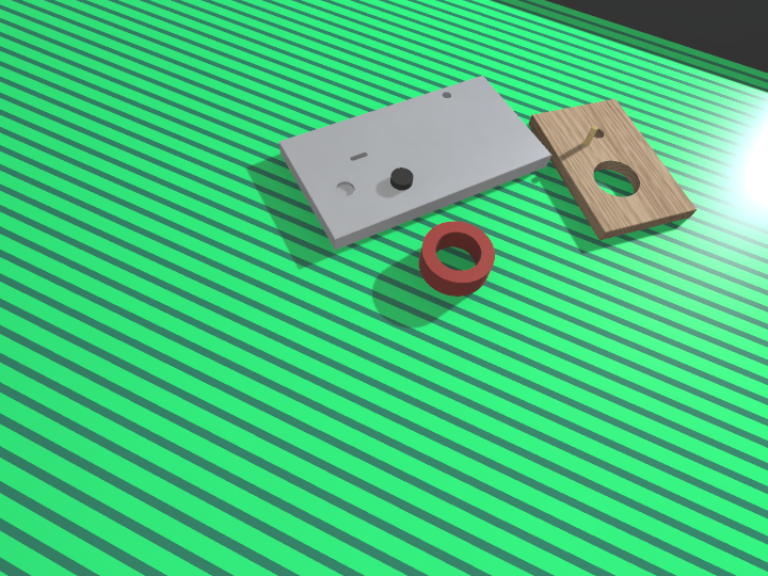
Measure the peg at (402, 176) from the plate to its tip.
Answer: 0.006 m
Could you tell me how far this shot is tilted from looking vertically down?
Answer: 30 degrees
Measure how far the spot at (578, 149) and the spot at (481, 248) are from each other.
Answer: 0.140 m
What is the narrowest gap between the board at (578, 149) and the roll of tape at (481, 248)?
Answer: 0.091 m
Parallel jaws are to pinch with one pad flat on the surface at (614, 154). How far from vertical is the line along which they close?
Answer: 0 degrees
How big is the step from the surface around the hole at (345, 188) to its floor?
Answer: 0.003 m
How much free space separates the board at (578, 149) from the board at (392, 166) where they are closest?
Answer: 0.007 m
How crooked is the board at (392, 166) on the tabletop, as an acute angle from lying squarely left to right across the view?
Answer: 28 degrees
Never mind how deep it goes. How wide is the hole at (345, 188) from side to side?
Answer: 0.014 m
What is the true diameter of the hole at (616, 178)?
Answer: 0.037 m
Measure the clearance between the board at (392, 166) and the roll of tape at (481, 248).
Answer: 0.023 m
